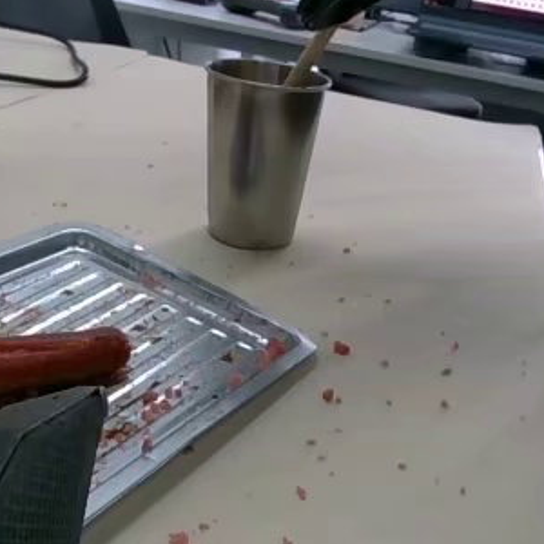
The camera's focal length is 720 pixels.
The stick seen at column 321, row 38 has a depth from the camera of 14.0 inches.
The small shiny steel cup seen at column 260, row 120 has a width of 2.1 inches.
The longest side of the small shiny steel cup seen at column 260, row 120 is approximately 4.0 inches.
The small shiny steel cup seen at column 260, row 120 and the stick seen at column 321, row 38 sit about 2.1 inches from each other.
